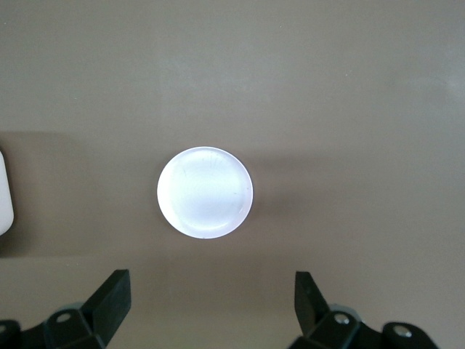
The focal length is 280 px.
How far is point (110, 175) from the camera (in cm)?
55.2
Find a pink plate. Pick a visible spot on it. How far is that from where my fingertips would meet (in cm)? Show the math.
Where the fingertips would meet: at (215, 278), depth ≈ 16.4 cm
Pink plate: at (205, 191), depth ≈ 55.9 cm
Forward = object depth − fingertip depth = 55.9 − 16.4 = 39.5 cm
Right of the fingertips ≈ -4.7 cm
Down from the fingertips ≈ -2.9 cm
Distance = √(forward² + right² + down²) = √(39.5² + (-4.7)² + (-2.9)²) = 39.9 cm
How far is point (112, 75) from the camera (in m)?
0.512
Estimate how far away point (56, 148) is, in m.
0.538
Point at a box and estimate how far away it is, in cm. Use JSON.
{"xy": [4, 193], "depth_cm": 52.6}
